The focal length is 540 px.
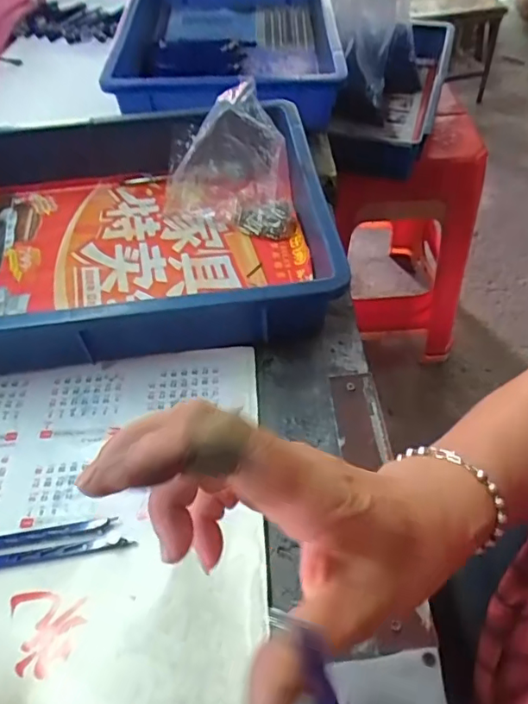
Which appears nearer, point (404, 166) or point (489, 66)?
point (404, 166)

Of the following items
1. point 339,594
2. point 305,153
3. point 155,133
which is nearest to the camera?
point 339,594

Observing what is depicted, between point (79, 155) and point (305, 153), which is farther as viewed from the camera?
point (79, 155)

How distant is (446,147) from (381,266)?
0.595 metres

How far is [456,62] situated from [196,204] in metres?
2.192

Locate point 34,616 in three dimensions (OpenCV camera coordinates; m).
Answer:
(-0.148, 0.170, 0.350)

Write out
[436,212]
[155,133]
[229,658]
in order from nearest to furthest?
[229,658] < [155,133] < [436,212]

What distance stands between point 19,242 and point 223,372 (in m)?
0.287

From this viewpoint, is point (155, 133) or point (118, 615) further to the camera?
point (155, 133)

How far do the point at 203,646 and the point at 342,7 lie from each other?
113.0 centimetres

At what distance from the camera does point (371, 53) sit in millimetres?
1052

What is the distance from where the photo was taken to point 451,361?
4.181 feet

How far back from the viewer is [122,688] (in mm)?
323

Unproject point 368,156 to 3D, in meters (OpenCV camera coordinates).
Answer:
(0.160, -0.298, 0.827)

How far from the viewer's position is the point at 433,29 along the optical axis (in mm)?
1198

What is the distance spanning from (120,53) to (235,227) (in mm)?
344

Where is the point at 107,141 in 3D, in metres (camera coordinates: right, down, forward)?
(-0.177, -0.238, 0.615)

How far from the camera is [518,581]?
0.405 metres

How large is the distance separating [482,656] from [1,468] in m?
0.381

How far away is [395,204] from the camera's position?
3.151 ft

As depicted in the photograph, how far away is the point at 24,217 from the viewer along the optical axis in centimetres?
60.3

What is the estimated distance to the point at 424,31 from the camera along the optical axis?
46.11 inches

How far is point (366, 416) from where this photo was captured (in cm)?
42.8
